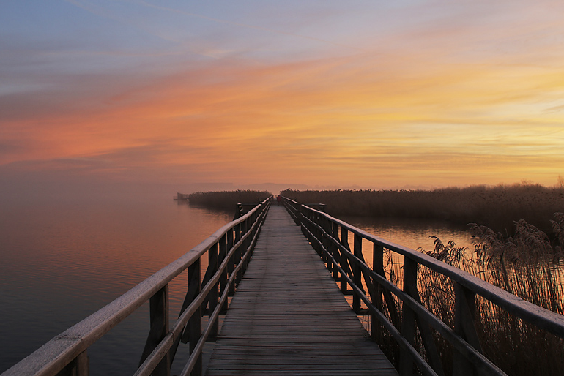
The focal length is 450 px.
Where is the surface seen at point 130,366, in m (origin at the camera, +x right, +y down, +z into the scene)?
(-3.02, 3.58, 9.19)

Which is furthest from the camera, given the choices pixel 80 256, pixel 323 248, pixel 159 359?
pixel 80 256

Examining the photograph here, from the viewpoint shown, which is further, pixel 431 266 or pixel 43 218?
pixel 43 218

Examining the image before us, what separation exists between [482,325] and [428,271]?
111 inches

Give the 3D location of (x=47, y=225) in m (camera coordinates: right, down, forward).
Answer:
(-23.82, 3.83, 46.30)

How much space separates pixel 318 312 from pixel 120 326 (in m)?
7.40

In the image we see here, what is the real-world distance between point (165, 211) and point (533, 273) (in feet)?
220

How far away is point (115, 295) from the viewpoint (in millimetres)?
15236

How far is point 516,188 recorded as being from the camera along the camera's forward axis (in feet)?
114

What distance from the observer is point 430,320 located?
10.4 ft

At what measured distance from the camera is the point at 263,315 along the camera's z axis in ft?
20.4

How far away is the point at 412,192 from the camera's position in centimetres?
3946

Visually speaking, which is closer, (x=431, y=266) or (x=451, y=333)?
(x=451, y=333)

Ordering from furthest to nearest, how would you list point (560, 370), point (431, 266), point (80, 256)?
point (80, 256) > point (560, 370) > point (431, 266)

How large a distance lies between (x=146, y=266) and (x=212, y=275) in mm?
16533

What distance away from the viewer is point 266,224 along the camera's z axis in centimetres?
2138

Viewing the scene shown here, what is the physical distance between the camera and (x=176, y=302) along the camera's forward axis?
43.0 ft

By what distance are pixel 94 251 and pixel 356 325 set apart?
23.2m

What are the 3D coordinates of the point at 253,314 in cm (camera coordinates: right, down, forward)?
(-39, 175, 625)

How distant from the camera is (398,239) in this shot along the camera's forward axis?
20.5 metres

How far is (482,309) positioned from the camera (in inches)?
244

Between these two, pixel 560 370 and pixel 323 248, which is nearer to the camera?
pixel 560 370

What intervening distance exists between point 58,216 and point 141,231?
38.1 meters
